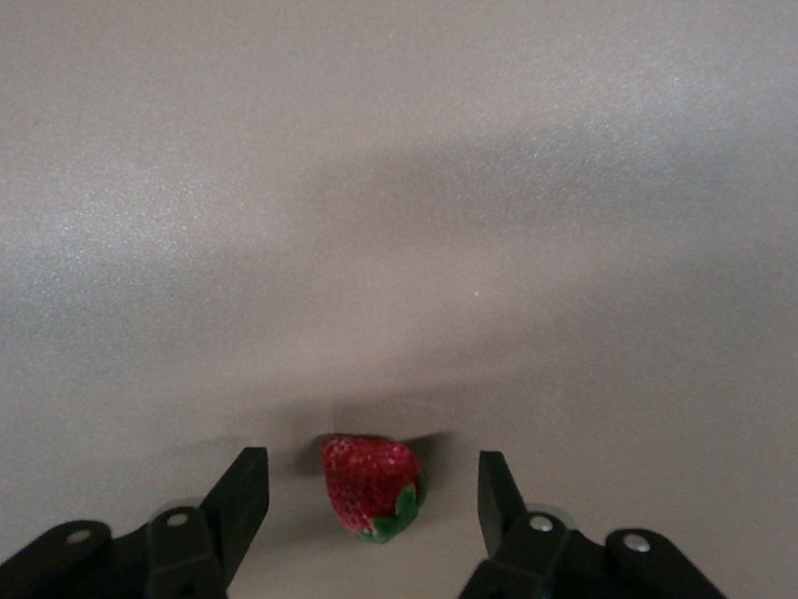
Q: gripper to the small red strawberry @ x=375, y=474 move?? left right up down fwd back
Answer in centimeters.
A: The small red strawberry @ x=375, y=474 is 0.2 cm to the right, 1.0 cm up and 1.1 cm back.
